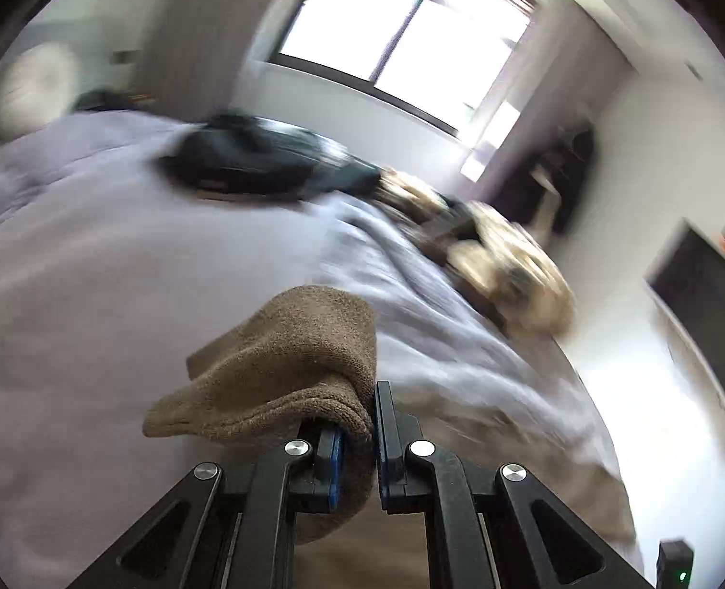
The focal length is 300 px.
How much farther pixel column 436, row 261 is than pixel column 463, row 438 from the camera: 368 mm.
Between pixel column 217, row 217 and pixel column 271, row 103, the distance is 1356 mm.
Looking through the camera, pixel column 182, row 293 is about 325 mm away.
